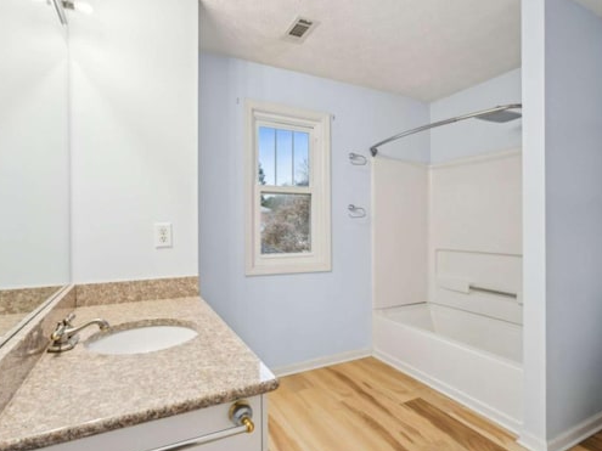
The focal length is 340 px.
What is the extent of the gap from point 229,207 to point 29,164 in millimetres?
1443

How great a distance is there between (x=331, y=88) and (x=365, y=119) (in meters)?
0.42

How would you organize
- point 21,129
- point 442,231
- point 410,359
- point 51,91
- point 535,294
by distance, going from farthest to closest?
point 442,231 > point 410,359 > point 535,294 > point 51,91 > point 21,129

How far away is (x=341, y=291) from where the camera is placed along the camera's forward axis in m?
2.91

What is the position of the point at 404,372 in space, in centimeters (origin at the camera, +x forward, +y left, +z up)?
(264, -83, -117)

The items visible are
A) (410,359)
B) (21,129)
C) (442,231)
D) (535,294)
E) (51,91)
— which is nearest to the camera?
(21,129)

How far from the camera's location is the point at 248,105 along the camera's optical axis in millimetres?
2589

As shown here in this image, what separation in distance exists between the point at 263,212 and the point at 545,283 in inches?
77.1

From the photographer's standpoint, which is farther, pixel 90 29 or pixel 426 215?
pixel 426 215

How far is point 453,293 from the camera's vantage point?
3.03m

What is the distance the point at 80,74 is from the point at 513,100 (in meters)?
2.88

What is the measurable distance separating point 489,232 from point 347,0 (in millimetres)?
2063

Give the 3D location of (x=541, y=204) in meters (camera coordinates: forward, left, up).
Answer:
(1.61, -1.23, 0.11)

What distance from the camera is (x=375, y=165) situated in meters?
3.02

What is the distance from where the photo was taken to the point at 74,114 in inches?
64.2

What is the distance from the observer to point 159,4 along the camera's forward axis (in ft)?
5.85

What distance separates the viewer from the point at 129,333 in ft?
4.57

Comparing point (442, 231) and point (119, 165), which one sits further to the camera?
point (442, 231)

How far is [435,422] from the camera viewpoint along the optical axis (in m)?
1.96

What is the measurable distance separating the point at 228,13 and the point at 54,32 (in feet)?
3.11

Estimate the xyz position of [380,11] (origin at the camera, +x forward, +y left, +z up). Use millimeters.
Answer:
(1913, -467, 1246)

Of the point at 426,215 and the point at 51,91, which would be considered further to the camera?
the point at 426,215

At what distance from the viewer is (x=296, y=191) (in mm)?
2837
